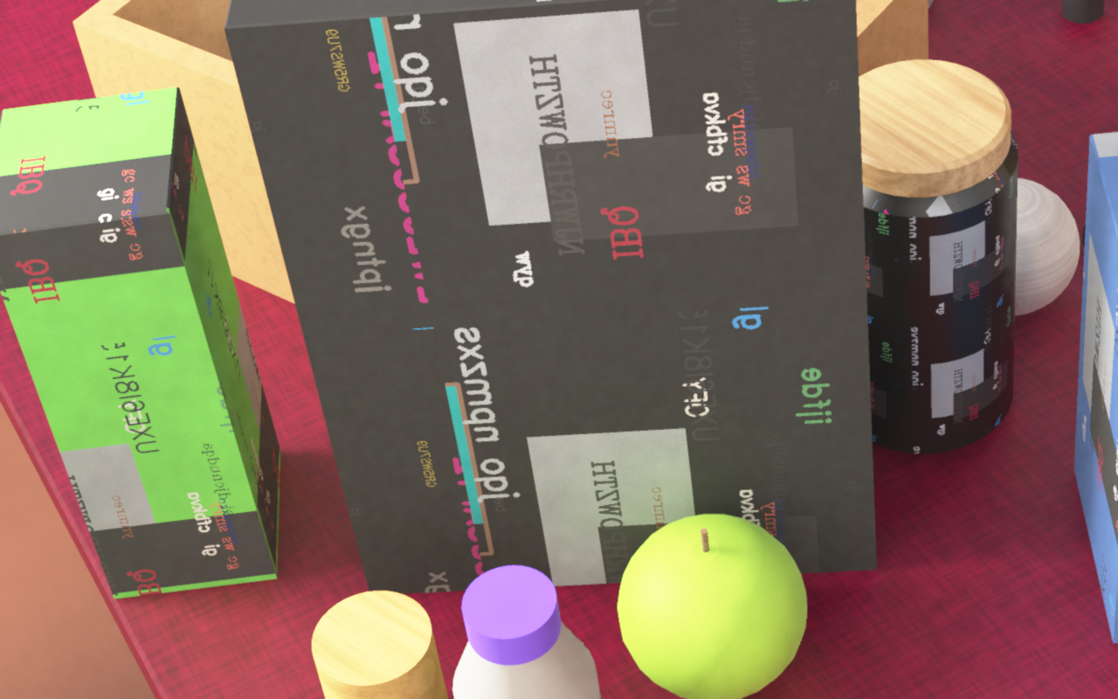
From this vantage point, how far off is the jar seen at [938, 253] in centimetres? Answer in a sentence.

The jar seen at [938, 253] is at a depth of 88 centimeters.

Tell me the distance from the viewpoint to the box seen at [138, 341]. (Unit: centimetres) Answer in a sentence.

Looking through the camera, the box seen at [138, 341] is about 86 centimeters away.

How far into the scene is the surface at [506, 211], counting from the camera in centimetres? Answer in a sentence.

The surface at [506, 211] has a depth from the camera of 80 centimeters.

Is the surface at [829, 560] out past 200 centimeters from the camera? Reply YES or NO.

NO

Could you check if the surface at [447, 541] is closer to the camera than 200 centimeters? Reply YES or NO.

YES

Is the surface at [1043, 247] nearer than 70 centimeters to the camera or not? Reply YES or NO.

NO

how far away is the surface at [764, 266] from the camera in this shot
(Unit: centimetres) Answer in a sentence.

The surface at [764, 266] sits 82 centimeters from the camera.

